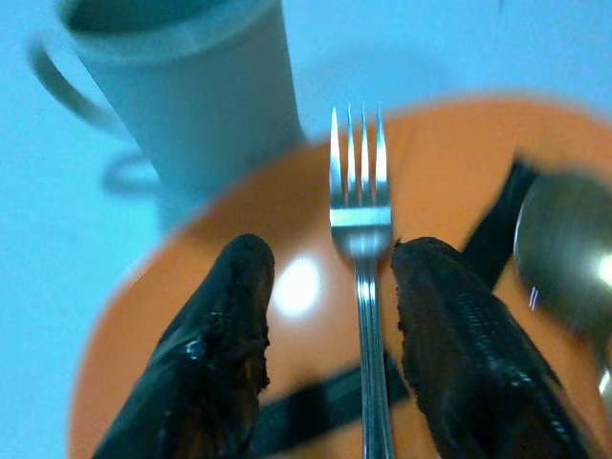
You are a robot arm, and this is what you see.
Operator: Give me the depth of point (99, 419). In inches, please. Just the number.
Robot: 4.6
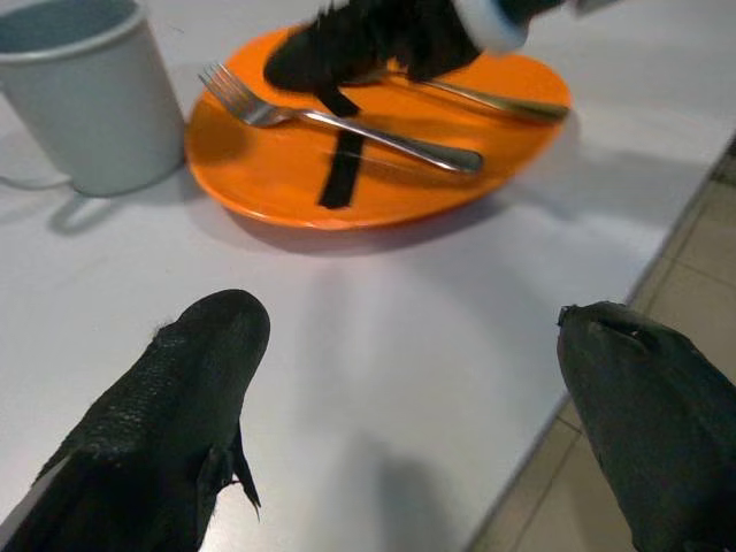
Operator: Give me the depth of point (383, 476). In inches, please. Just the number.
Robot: 6.0
